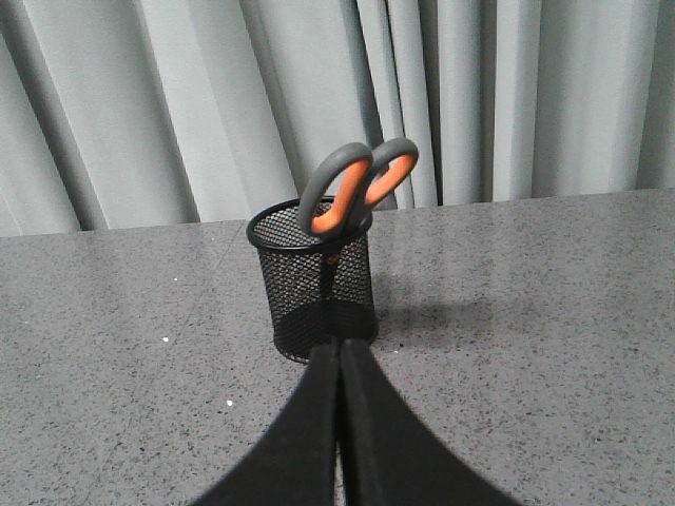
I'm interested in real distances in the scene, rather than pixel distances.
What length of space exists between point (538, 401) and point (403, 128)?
1.172 feet

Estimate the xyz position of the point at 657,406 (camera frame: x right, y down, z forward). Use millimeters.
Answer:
(184, 96, 303)

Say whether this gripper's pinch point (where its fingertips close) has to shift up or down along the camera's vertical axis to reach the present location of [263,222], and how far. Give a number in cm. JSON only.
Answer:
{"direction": "up", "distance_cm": 4.6}

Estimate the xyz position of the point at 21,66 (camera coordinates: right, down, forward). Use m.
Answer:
(-0.366, -0.201, 0.596)

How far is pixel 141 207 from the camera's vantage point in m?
0.646

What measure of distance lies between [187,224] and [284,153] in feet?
0.531

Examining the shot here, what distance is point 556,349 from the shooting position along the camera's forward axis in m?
0.356

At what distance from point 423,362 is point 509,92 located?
333 mm

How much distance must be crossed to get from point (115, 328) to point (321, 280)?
211mm

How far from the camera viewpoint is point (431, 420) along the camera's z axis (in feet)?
1.024

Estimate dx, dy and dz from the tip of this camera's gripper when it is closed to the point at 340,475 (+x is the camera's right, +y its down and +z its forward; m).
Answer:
(-0.001, 0.079, 0.128)

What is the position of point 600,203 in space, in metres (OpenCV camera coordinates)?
(0.275, -0.041, 0.553)

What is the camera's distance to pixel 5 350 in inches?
16.81

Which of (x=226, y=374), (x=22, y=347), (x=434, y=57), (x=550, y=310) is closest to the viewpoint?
(x=226, y=374)

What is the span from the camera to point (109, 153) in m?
0.612

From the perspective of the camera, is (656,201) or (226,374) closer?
(226,374)

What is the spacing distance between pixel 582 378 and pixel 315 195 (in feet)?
0.674

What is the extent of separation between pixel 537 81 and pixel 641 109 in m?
0.112

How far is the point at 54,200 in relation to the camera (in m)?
0.650

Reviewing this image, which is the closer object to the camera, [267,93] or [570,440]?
[570,440]

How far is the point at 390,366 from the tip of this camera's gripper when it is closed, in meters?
0.250

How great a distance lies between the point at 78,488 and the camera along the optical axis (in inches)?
11.62

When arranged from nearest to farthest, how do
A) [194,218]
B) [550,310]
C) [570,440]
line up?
[570,440], [550,310], [194,218]

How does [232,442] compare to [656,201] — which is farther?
[656,201]

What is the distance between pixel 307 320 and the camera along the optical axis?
353 mm

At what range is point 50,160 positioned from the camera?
634mm

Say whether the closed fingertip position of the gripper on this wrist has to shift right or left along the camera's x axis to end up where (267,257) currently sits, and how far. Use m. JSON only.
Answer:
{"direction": "left", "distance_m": 0.049}
